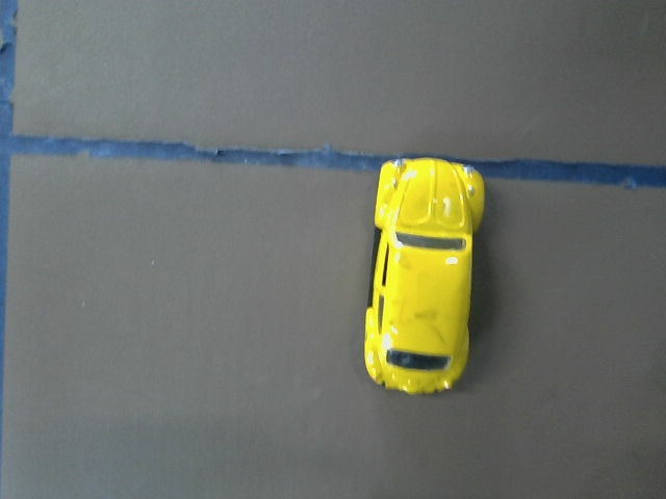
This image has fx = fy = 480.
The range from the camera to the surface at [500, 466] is 236 mm.
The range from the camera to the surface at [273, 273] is 243 mm.
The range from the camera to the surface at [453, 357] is 207 mm.
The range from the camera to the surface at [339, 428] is 241 mm.
